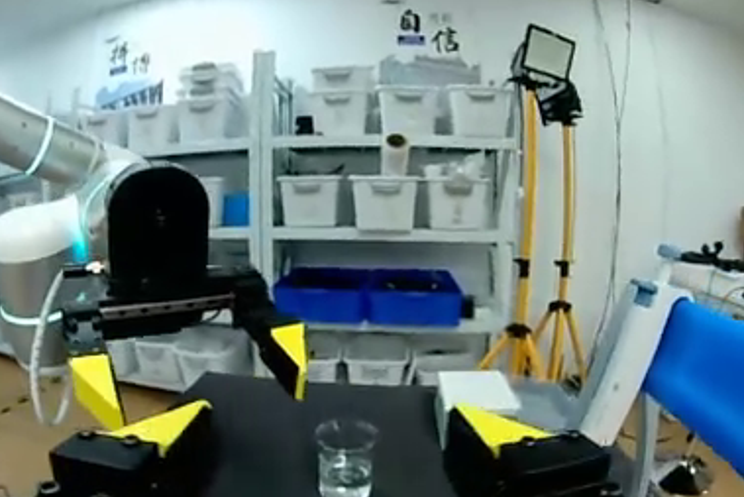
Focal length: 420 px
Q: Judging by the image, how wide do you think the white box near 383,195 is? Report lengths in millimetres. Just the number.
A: 249
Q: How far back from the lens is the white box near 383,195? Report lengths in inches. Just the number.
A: 66.9
